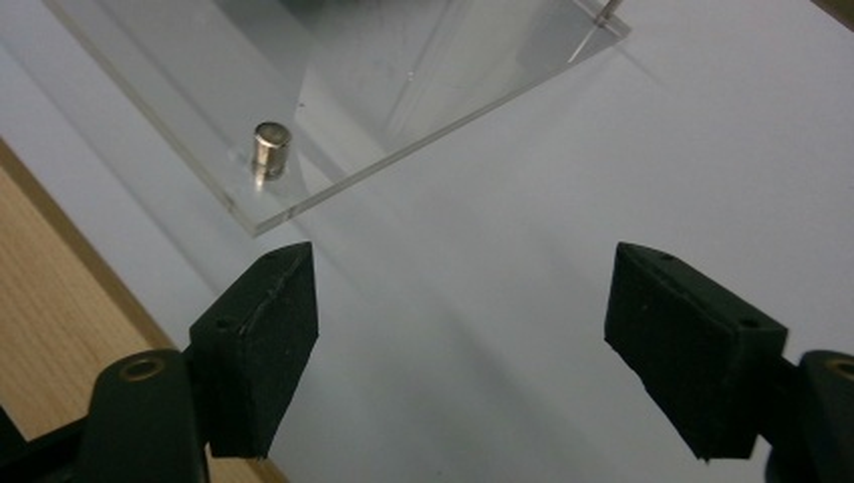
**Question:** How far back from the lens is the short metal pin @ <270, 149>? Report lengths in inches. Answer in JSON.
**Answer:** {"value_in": 5.7}

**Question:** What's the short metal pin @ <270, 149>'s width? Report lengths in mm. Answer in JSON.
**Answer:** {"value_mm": 11}

